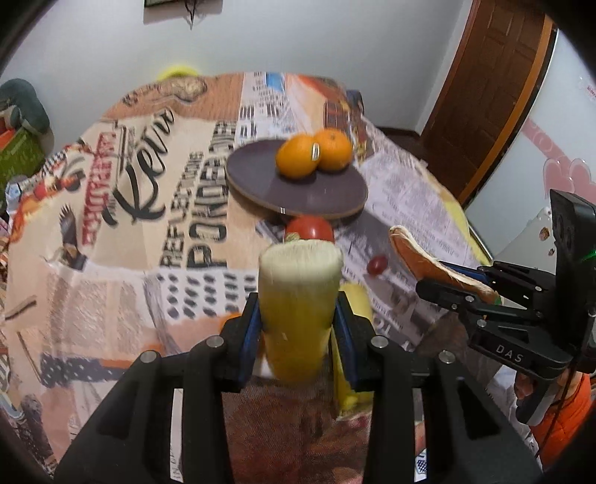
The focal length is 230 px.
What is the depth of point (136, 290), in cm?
17.3
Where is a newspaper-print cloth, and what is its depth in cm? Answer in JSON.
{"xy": [129, 223], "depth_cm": 21.4}
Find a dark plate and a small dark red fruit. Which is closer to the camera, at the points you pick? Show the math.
Dark plate: pixel (268, 185), depth ≈ 28.0 cm
Small dark red fruit: pixel (377, 265), depth ≈ 23.3 cm
Comparison: 23.3 < 28.0
Closer: small dark red fruit
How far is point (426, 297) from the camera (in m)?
0.156
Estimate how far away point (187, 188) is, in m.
0.258
